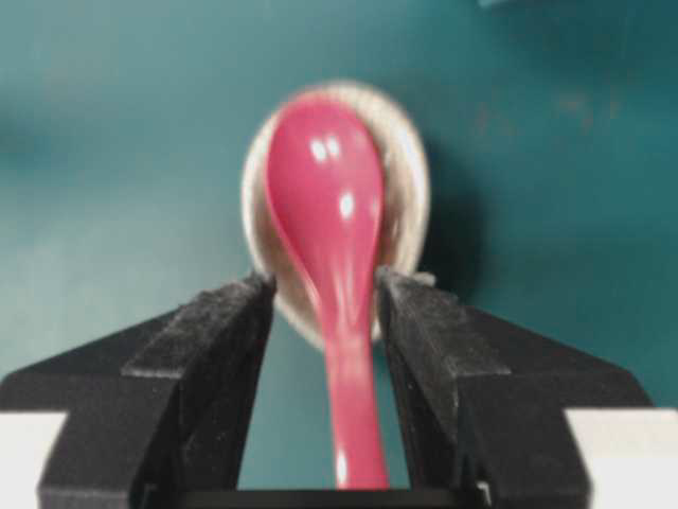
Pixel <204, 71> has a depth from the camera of 287 millimetres.
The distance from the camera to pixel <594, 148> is 238 millimetres.
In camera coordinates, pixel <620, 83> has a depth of 241 millimetres.
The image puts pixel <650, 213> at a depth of 227 millimetres.
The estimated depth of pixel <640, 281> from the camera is 223 millimetres.
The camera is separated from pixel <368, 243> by 212 millimetres.
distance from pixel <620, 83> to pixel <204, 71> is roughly 162 millimetres
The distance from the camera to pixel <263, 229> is 234 millimetres.
